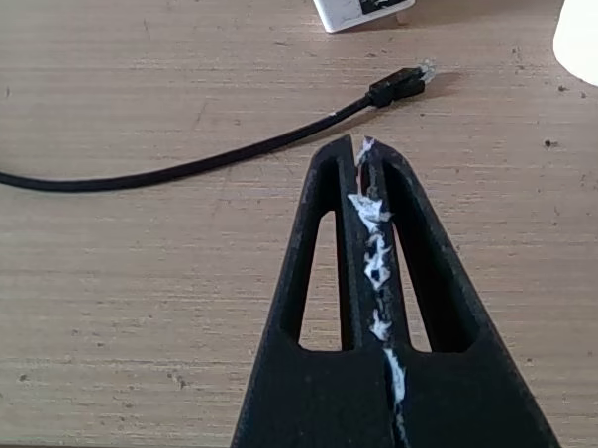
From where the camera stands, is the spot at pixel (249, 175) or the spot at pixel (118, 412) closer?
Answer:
spot at pixel (118, 412)
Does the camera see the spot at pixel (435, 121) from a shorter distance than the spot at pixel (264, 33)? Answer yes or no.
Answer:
Yes
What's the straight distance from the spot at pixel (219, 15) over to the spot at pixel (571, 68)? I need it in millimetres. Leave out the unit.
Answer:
219
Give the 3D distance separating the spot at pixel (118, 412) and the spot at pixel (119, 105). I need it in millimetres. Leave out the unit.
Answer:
180
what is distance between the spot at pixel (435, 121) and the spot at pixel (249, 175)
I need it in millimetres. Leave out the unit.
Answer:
105
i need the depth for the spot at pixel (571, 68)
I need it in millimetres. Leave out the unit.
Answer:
366
